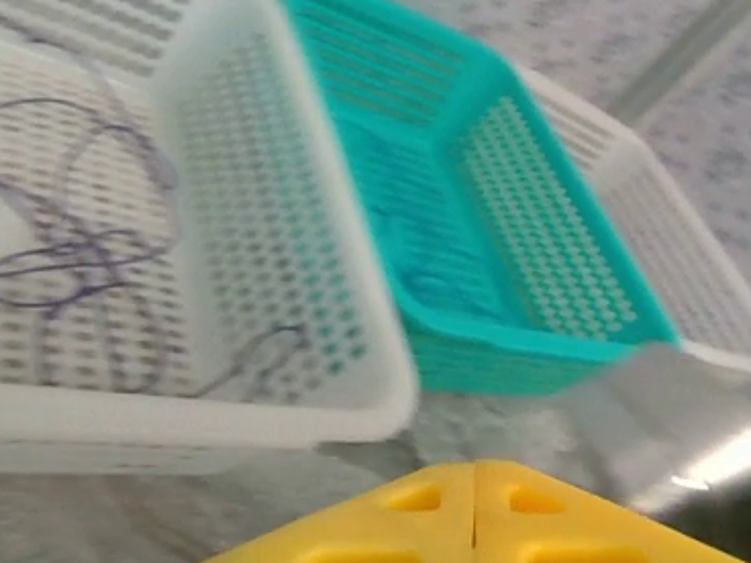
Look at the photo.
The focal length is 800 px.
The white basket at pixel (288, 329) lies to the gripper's left.
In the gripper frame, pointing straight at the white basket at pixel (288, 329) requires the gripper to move down.
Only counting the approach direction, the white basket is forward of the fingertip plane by 0.255 metres.
